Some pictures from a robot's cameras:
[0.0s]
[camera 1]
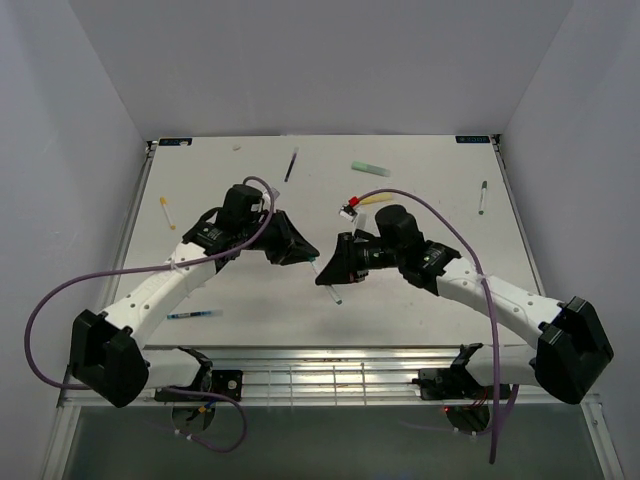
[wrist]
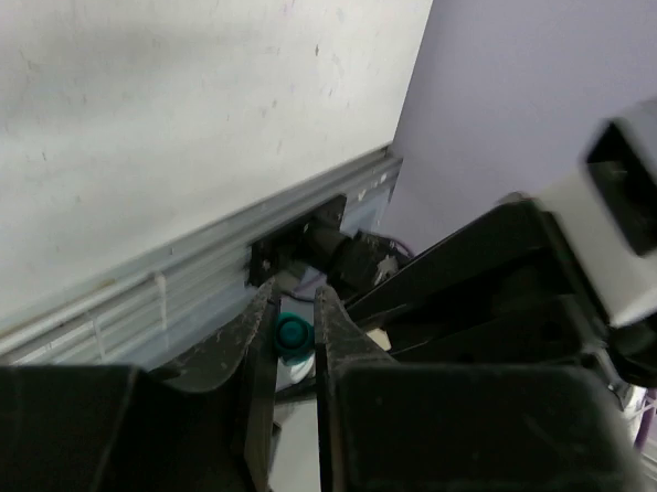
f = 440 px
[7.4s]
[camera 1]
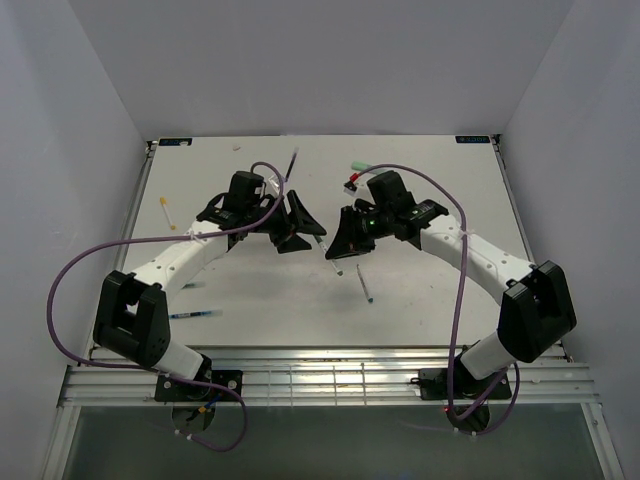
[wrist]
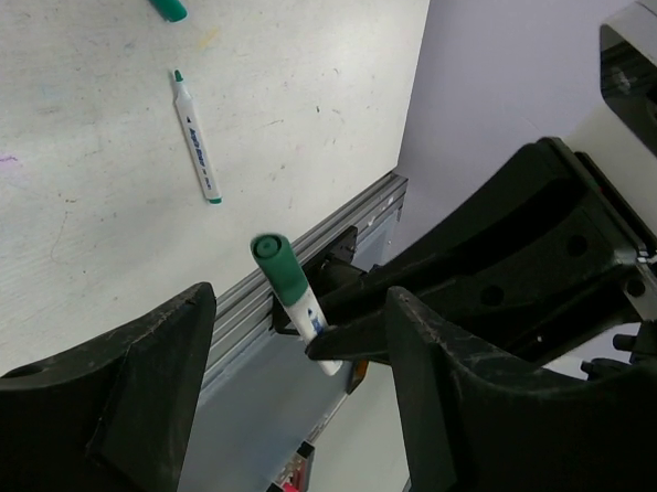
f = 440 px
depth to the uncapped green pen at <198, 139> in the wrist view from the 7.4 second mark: 30.7 centimetres
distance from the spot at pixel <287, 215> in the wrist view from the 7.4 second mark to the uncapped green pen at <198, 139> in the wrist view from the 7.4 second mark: 18.4 centimetres
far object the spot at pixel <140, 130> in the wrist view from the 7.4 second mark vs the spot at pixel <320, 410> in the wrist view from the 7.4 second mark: The spot at pixel <320, 410> in the wrist view from the 7.4 second mark
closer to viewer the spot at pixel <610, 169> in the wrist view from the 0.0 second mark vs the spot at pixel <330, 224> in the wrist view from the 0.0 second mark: The spot at pixel <610, 169> in the wrist view from the 0.0 second mark
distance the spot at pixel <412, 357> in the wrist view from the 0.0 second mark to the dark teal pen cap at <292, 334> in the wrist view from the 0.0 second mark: 6.3 centimetres
